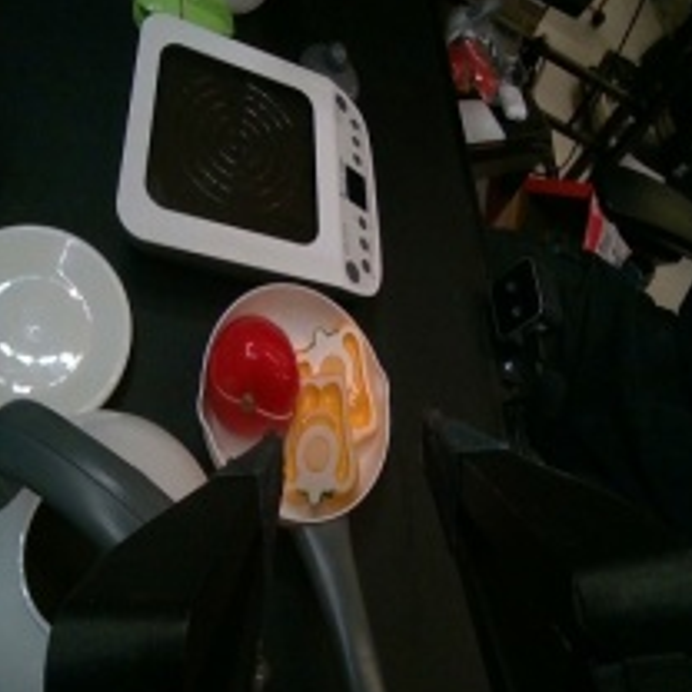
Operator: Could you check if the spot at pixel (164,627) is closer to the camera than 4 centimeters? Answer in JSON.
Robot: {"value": false}
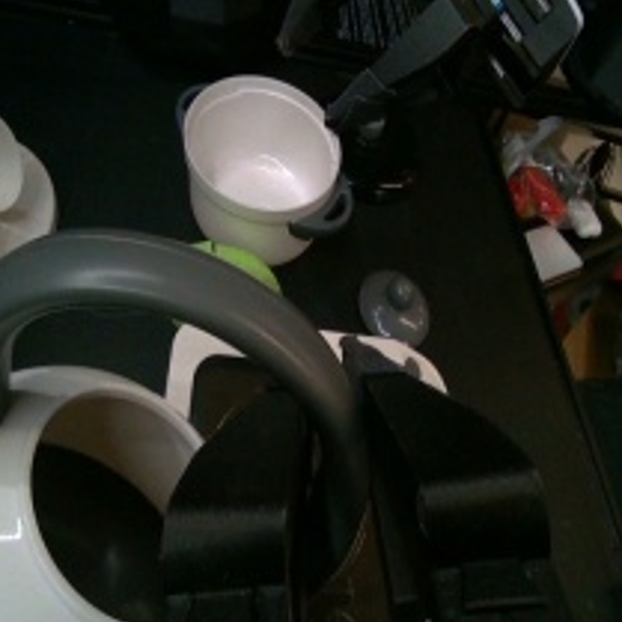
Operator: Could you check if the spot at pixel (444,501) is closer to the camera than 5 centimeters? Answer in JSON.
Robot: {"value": false}
